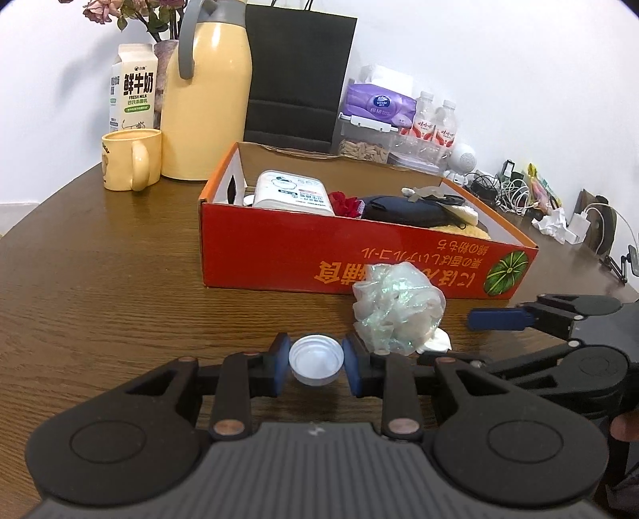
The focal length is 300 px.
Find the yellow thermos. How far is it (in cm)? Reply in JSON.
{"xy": [205, 87], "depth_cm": 33.7}
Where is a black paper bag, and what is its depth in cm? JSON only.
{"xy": [296, 75], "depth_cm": 46.8}
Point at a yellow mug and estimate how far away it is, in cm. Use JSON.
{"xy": [132, 160], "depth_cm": 30.6}
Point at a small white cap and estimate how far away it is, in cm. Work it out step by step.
Pixel: (316, 360)
Endpoints: (288, 360), (344, 360)
Size in the image = 344 - 288 = 56 px
Actual size ≈ 2.3 cm
Distance = focal length · actual size / size in the image = 300 · 2.3 / 56 = 12.3 cm
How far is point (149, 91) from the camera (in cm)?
39.8
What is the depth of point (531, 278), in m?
0.362
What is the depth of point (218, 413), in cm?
6.4
